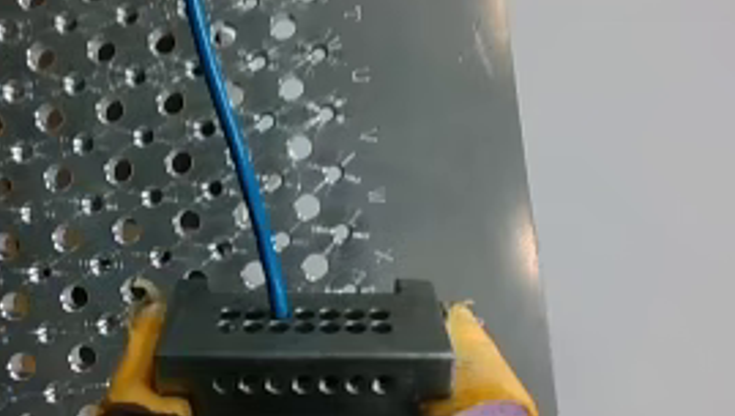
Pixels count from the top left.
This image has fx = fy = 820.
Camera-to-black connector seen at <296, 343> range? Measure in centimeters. 12.3 cm
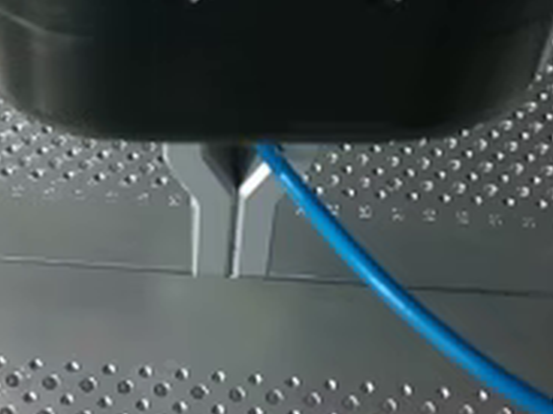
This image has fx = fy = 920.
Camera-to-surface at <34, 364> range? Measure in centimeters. 48.9 cm
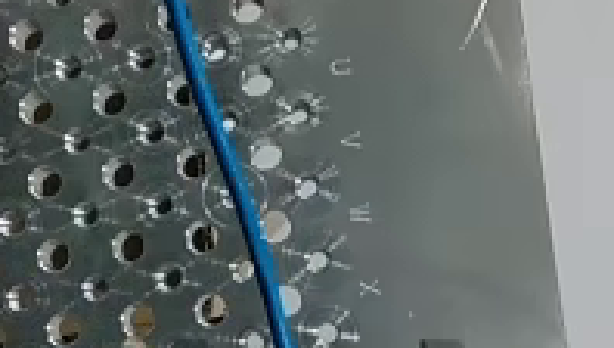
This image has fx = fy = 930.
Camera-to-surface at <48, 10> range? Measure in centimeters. 26.1 cm
